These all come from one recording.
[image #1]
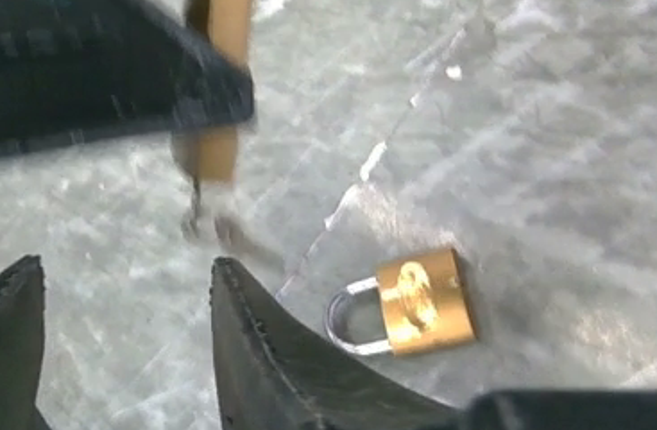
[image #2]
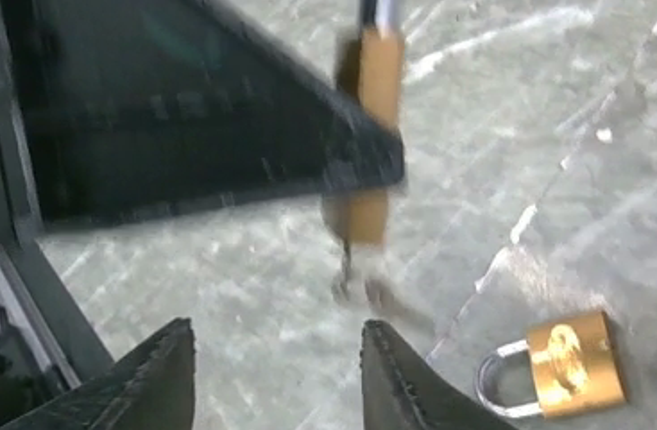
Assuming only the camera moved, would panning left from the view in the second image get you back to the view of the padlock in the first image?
no
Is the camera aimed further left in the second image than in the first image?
yes
